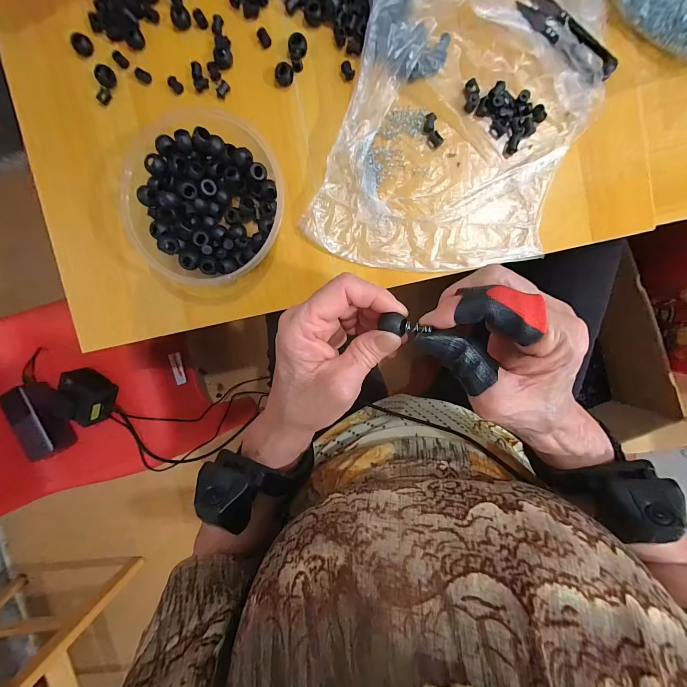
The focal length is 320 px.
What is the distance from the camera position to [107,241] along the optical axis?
1.114 ft

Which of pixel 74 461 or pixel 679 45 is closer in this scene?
pixel 679 45

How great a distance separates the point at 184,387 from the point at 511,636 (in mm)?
610

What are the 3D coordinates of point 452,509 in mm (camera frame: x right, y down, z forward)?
(64, 97, 183)

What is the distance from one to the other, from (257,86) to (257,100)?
0.047 feet

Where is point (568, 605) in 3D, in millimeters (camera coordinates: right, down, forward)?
(101, 118, 141)

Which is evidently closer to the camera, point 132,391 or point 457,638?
point 457,638

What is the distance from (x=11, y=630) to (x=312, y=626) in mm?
1220

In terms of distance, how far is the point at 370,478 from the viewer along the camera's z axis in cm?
26.2

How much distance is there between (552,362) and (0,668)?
1607 millimetres

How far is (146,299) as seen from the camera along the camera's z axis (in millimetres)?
340

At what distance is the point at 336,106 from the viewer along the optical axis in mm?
305

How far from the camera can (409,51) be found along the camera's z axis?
0.27 metres

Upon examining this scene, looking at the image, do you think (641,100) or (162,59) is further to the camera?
(162,59)

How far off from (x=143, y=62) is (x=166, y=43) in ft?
0.10

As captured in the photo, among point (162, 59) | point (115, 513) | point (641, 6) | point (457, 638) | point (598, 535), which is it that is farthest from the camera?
point (115, 513)

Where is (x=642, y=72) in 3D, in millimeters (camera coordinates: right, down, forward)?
(262, -237, 276)

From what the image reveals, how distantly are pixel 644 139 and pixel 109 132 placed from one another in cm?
51.4

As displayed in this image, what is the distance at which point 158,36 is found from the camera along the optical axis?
1.013 feet

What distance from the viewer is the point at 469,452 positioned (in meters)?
0.28

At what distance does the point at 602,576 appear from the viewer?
150mm

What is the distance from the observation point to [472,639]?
0.14 metres

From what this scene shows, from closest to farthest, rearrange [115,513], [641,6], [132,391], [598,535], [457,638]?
[457,638], [598,535], [641,6], [132,391], [115,513]
